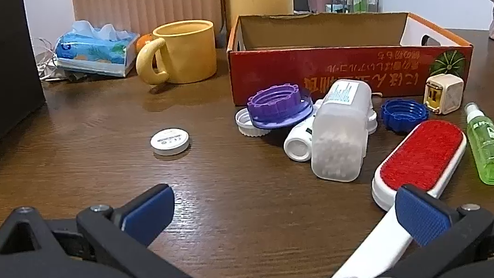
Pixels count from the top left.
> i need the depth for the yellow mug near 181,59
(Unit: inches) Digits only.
19.1
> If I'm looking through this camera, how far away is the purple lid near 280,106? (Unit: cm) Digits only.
33.3
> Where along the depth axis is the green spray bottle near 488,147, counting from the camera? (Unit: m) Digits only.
0.278
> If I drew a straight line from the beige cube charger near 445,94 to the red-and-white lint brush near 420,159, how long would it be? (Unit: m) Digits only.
0.149
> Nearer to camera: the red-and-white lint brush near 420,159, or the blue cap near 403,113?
red-and-white lint brush
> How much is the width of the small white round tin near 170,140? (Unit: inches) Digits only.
1.6
